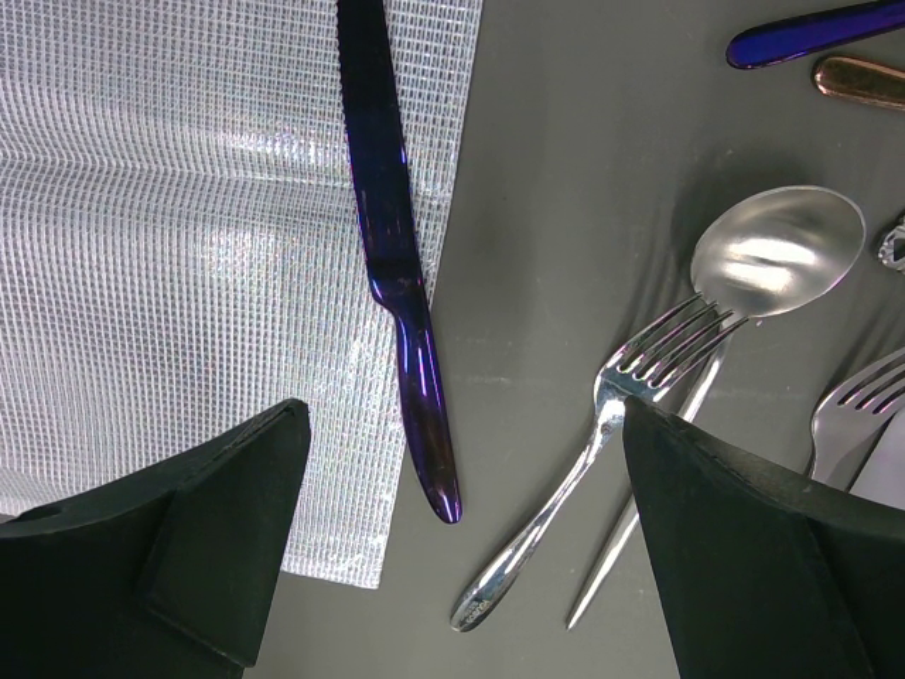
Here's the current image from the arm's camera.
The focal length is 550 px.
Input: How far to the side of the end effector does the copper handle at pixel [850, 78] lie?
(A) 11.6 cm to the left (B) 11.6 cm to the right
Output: B
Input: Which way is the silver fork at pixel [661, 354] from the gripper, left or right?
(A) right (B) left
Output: A
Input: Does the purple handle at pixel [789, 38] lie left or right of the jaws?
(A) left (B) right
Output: B
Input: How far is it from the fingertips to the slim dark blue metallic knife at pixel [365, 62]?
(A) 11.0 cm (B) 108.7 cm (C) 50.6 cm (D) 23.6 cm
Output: A
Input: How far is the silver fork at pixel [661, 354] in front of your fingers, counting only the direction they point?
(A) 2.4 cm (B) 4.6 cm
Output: B
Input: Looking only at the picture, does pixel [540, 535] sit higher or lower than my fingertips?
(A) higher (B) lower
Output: B
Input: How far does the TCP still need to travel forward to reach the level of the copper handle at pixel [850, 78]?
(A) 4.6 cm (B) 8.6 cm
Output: B
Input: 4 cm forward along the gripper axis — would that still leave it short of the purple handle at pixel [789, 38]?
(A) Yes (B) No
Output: A
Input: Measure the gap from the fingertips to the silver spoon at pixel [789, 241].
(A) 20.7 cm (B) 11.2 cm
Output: B
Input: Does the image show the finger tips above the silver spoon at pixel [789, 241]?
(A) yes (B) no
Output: B
